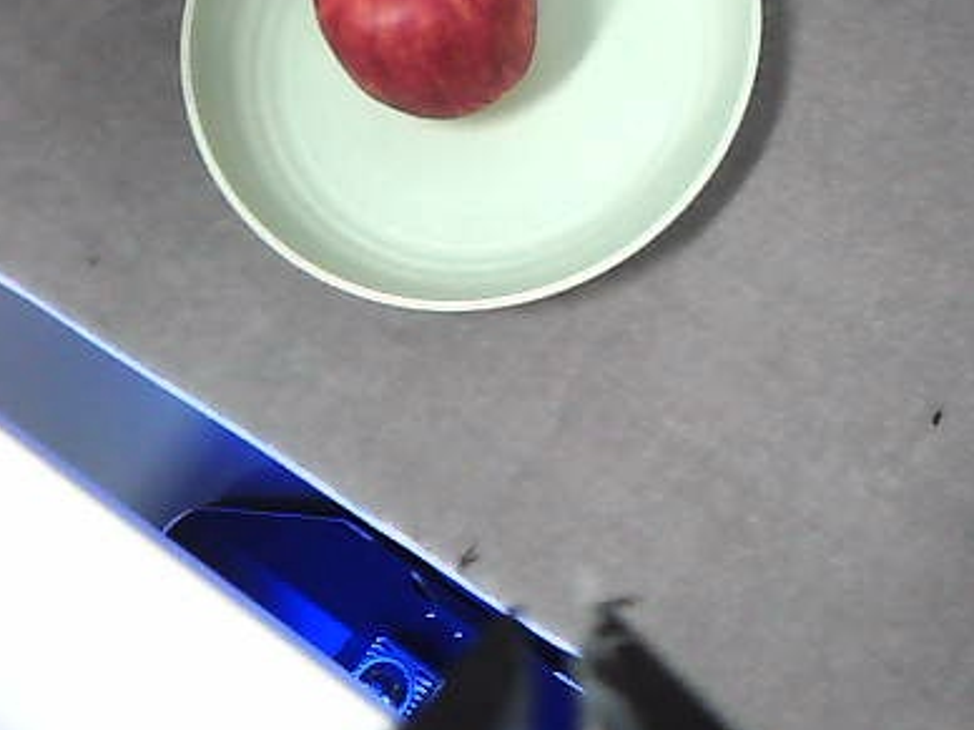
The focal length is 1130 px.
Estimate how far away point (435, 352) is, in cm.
39.2
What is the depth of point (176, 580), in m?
0.378
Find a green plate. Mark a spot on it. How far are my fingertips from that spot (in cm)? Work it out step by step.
Where the fingertips would meet: at (561, 636), depth ≈ 13.4 cm
Green plate: at (500, 206), depth ≈ 39.4 cm
Forward = object depth − fingertip depth = 39.4 − 13.4 = 26.0 cm
Right of the fingertips ≈ -2.1 cm
Down from the fingertips ≈ -10.0 cm
Total distance = √(forward² + right² + down²) = √(26.0² + (-2.1)² + (-10.0)²) = 27.9 cm
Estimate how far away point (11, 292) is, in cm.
40.9
